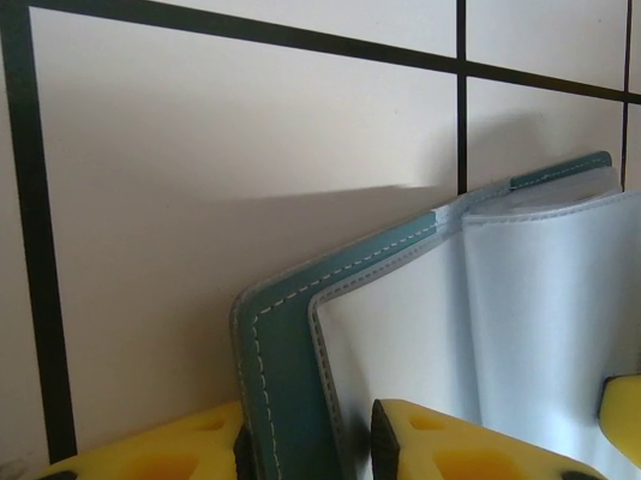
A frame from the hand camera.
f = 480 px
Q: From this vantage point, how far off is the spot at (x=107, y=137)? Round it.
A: 0.07 meters
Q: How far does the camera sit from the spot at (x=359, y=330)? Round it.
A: 0.09 meters
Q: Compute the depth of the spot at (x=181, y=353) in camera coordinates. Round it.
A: 0.08 meters
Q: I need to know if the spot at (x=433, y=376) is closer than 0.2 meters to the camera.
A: yes
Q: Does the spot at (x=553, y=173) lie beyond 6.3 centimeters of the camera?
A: yes
